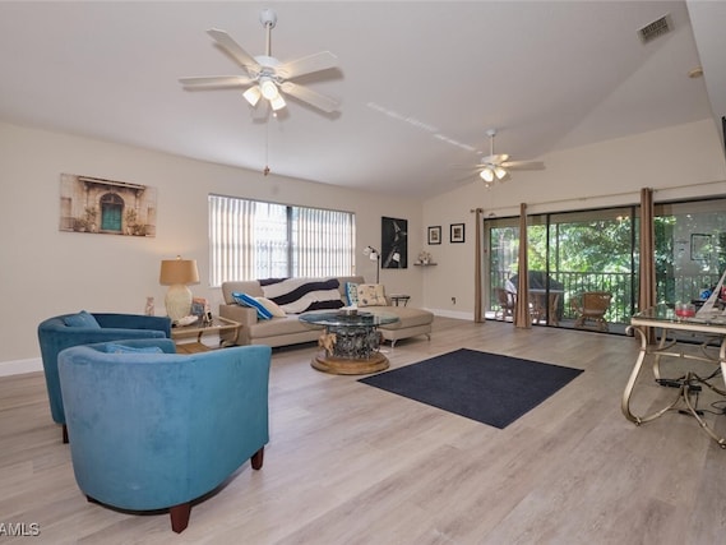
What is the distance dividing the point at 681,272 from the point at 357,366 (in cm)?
496

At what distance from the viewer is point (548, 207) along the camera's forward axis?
6357 mm

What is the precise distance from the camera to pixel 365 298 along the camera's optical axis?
5688mm

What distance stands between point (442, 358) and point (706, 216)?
429 centimetres

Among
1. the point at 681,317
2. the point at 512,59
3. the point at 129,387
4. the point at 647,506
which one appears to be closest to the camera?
the point at 129,387

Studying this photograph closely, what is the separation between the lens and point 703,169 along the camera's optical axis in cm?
490

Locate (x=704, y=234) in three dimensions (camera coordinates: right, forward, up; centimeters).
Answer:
(475, 505, 53)

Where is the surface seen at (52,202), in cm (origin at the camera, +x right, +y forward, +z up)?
(-328, 379, 74)

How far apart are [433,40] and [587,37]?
152cm

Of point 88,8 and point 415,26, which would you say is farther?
point 415,26

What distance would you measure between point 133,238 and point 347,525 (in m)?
4.13

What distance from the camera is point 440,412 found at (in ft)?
9.05

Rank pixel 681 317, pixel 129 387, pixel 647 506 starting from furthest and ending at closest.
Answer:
pixel 681 317 > pixel 647 506 > pixel 129 387

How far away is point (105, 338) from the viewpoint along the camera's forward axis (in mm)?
2145

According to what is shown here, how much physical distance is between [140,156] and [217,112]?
4.25 ft

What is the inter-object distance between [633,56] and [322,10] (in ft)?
11.1

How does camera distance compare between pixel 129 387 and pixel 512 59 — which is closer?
pixel 129 387

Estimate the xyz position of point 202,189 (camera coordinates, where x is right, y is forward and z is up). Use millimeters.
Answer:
(-2182, 4879, 1125)

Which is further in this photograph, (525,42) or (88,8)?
(525,42)

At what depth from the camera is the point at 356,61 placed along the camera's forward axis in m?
3.26

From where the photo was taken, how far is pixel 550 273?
6424mm

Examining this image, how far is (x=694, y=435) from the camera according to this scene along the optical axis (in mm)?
2410

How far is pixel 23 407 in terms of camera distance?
9.08ft
